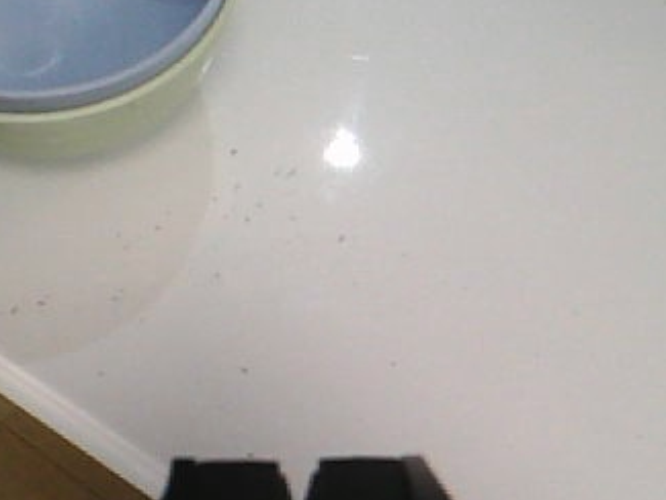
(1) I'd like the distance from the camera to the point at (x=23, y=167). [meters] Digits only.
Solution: 0.357
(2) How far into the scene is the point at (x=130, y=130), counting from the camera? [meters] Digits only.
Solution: 0.336
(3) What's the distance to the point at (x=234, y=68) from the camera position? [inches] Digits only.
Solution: 15.2
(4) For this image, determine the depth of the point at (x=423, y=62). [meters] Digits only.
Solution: 0.396
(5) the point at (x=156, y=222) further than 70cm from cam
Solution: No.
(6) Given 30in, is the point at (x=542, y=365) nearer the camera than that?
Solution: Yes.
